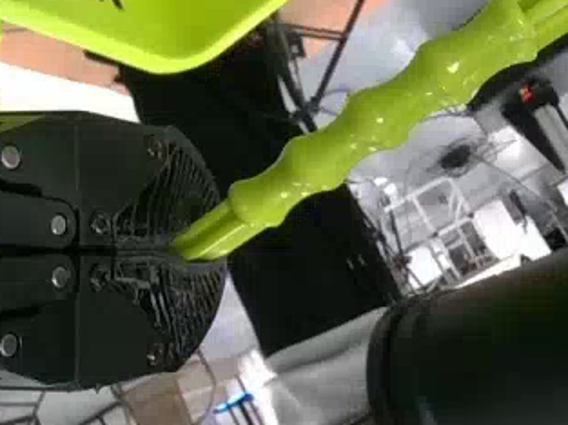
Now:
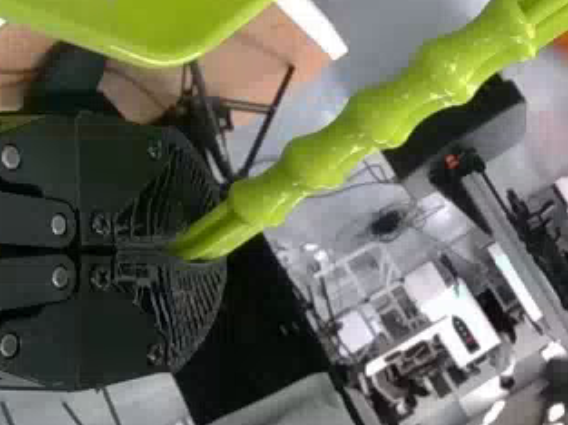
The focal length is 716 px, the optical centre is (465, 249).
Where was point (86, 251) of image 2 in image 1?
on the gripper
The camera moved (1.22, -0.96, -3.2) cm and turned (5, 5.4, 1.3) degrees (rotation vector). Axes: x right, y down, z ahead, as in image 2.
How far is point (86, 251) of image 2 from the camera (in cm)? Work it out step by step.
Match in image 1: it moves with the camera, so can't triangulate
Estimated depth ~ 17.2 cm
